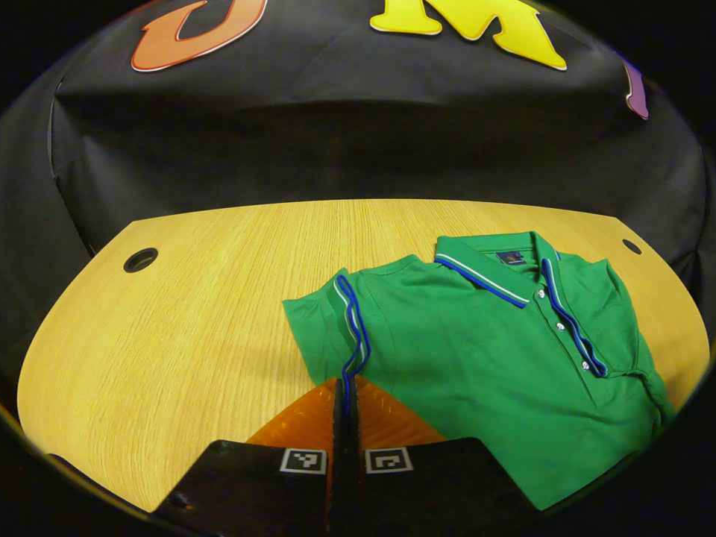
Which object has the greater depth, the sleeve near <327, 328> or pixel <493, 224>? Pixel <493, 224>, I'd say.
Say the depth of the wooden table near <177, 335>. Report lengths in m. It's about 0.160 m away.
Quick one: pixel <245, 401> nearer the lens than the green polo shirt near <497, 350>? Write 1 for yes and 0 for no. 1
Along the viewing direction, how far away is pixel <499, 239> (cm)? The depth is 24.5 cm.
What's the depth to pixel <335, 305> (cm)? That's 19.1 cm.
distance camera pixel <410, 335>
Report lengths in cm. It's about 17.0 cm away.
